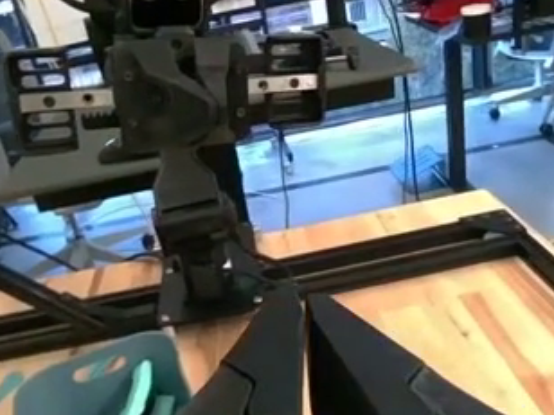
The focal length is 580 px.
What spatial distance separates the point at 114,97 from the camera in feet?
1.03

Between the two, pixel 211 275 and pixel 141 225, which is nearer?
pixel 211 275

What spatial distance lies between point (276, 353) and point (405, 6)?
9.374ft

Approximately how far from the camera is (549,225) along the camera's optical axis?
238.2cm

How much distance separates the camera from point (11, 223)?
9.006 ft

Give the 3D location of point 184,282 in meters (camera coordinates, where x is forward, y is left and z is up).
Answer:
(0.699, 0.112, -0.091)

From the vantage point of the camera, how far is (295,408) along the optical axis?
6.3 cm

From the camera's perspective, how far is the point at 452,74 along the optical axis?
251.5 cm

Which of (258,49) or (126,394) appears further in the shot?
(126,394)

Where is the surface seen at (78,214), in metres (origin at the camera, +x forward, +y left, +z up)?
(2.787, 0.964, -0.035)

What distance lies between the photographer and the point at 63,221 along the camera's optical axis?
2764mm

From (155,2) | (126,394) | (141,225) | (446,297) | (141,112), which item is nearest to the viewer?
(141,112)

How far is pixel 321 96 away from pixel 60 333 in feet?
1.52

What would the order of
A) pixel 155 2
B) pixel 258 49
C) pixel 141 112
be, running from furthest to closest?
pixel 258 49 > pixel 155 2 > pixel 141 112

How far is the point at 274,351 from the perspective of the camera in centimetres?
7.7

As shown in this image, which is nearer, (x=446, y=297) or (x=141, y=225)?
(x=446, y=297)

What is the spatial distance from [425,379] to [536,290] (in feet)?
2.02

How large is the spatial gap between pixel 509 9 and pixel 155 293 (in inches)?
82.09

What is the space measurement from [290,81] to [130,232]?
2.35 meters

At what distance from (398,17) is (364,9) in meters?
0.34

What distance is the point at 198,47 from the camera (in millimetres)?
333

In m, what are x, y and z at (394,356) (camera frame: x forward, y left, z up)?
(0.077, -0.015, -0.020)

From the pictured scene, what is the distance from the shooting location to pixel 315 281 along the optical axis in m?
0.70
